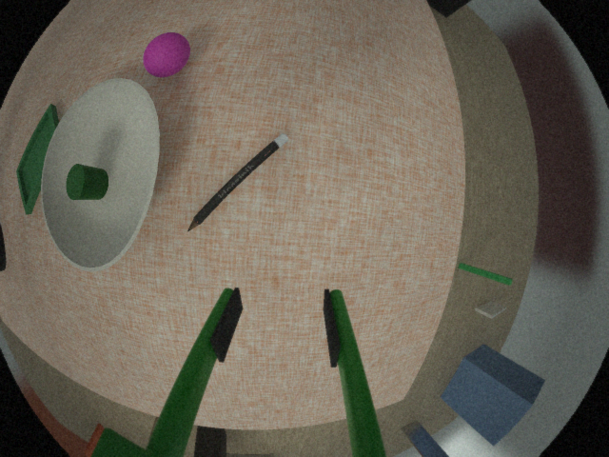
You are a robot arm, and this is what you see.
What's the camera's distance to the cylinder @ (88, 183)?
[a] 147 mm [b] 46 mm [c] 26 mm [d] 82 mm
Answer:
[d] 82 mm
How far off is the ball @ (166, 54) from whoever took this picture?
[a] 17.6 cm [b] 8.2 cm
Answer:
[b] 8.2 cm
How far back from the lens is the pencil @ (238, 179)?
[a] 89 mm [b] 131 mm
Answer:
[b] 131 mm
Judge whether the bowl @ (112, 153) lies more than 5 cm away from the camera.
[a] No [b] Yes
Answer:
[b] Yes
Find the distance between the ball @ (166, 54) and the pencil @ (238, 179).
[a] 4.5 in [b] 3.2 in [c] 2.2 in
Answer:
[a] 4.5 in
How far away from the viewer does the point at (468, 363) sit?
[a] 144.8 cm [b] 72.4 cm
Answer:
[a] 144.8 cm
